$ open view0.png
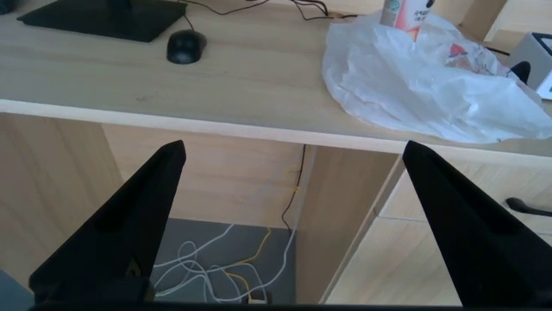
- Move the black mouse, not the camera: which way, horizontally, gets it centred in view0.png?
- right
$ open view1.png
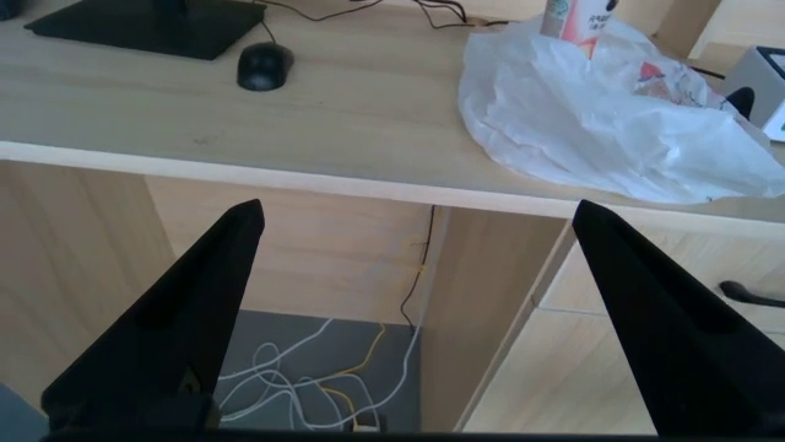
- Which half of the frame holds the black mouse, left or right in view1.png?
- left
